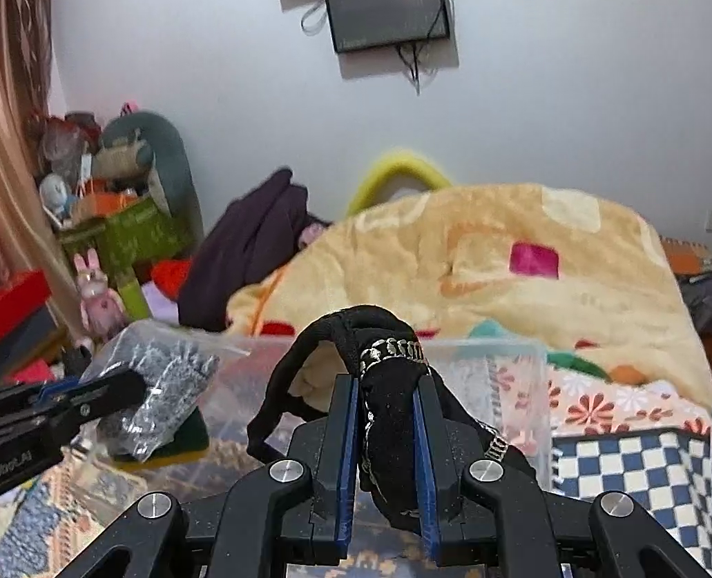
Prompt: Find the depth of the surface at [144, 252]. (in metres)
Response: Looks like 1.541 metres.

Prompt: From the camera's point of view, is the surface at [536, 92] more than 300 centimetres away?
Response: No.

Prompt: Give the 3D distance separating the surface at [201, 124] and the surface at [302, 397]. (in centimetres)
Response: 173.3 centimetres or so.

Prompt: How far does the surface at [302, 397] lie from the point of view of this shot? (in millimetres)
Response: 174 millimetres, roughly.

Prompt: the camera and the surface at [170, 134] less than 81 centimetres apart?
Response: No.

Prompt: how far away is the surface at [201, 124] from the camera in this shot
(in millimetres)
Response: That's 1615 millimetres.

